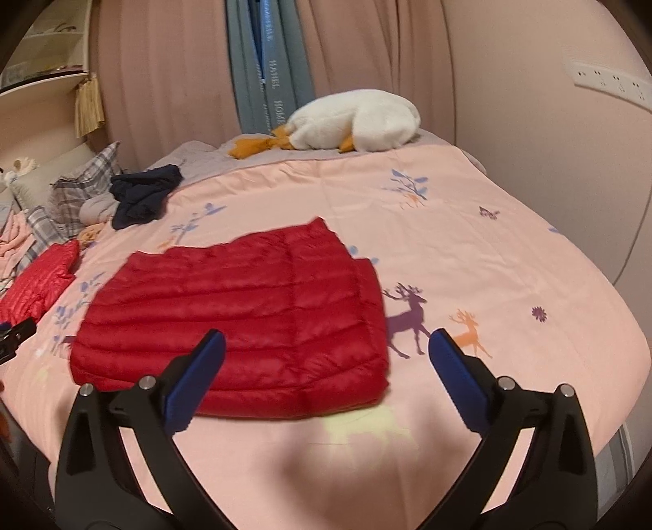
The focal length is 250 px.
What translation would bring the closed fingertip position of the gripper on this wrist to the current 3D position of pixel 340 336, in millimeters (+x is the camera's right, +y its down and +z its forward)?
(11, 31, 84)

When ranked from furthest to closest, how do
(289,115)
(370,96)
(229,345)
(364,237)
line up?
1. (289,115)
2. (370,96)
3. (364,237)
4. (229,345)

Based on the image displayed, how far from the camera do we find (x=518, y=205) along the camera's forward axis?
468mm

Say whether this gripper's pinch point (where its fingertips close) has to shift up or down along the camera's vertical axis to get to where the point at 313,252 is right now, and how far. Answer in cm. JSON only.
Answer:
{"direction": "up", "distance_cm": 4.5}

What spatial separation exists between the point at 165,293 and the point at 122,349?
0.288 feet

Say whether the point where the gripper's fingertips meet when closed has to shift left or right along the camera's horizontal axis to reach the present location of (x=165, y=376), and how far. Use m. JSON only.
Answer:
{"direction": "left", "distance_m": 0.059}

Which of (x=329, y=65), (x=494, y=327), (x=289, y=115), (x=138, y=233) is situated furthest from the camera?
(x=289, y=115)

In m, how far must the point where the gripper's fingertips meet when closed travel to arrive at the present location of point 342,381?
0.087

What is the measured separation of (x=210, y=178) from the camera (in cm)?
73.0

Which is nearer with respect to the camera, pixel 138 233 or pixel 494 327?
pixel 494 327

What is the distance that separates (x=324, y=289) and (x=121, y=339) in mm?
246

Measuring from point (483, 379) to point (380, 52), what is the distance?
156.2 cm

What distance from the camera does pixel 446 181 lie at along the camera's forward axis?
0.621 m

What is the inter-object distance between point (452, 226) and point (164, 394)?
484 mm

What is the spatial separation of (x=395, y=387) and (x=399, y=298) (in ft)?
0.409

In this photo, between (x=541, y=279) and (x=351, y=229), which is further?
(x=351, y=229)

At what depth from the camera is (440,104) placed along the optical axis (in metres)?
1.199

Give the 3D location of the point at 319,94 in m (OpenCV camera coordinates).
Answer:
(-0.041, -0.930, 1.197)

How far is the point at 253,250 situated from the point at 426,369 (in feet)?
0.817

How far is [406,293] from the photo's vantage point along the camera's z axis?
315mm

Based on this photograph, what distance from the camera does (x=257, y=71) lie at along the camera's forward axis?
3.554 ft

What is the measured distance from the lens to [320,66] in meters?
1.085

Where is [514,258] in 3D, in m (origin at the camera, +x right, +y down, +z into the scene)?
(0.310, -0.001, 0.330)

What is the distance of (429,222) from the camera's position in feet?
1.489

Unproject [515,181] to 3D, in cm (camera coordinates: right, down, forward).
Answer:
(87.7, -36.3, 87.8)

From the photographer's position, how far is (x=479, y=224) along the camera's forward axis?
0.425 metres

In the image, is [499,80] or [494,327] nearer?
[494,327]
